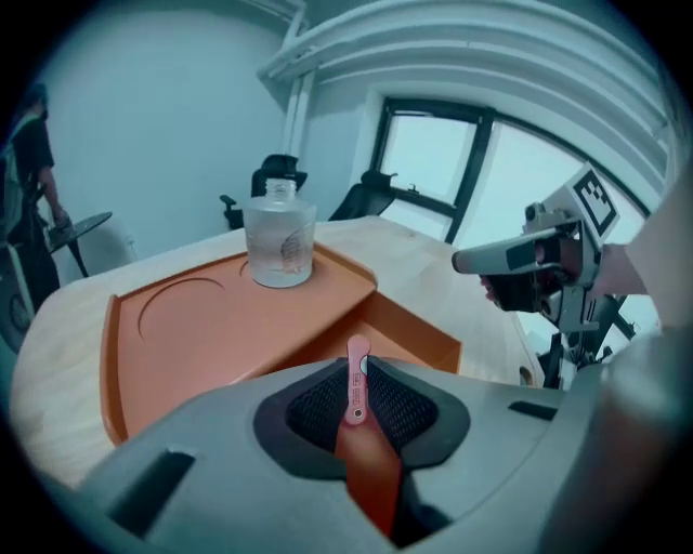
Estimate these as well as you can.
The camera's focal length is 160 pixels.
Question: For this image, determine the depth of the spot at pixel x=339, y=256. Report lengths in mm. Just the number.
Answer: 202

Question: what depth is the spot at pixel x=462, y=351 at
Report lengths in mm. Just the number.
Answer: 207

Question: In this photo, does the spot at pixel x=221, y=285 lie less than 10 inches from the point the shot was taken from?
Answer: yep

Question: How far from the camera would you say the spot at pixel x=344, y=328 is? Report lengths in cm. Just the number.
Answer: 19.8

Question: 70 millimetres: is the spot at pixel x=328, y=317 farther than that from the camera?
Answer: yep

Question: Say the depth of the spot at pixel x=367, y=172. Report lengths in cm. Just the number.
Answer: 118.8

